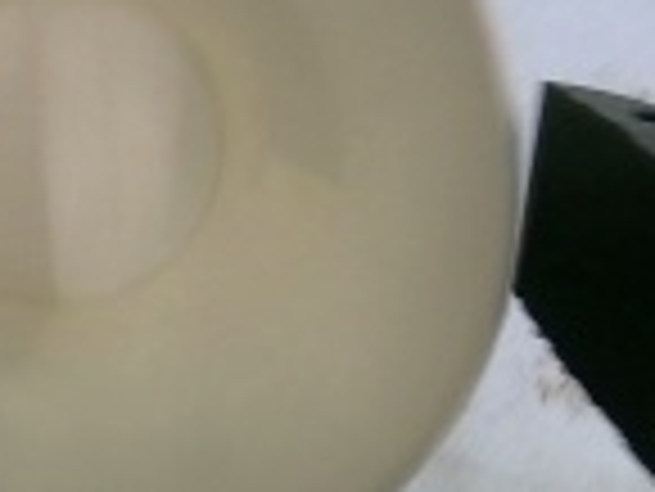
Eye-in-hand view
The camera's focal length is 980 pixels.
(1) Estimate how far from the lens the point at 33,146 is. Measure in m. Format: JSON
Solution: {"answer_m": 0.139}
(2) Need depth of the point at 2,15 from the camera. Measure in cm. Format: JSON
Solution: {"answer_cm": 13.0}
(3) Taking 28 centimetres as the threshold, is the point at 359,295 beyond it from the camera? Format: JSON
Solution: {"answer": false}
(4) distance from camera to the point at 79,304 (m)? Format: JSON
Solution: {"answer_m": 0.141}
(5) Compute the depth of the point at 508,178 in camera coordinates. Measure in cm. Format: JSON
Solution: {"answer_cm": 11.1}
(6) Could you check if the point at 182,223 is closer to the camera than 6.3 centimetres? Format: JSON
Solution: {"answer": false}
